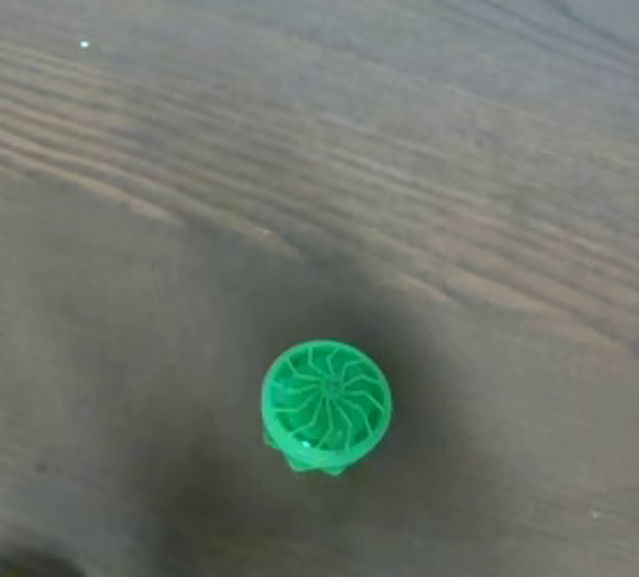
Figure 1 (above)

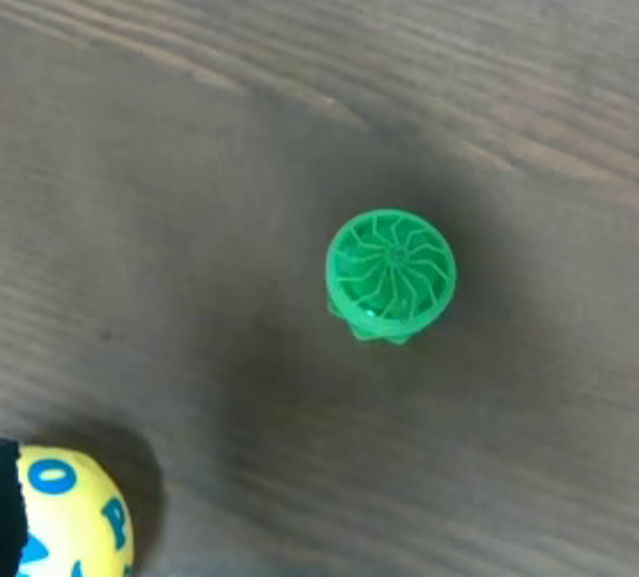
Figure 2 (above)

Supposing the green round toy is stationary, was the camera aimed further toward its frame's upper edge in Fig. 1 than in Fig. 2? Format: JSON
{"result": "yes"}
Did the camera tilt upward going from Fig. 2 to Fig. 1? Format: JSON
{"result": "yes"}
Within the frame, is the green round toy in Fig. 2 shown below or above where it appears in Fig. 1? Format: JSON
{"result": "above"}
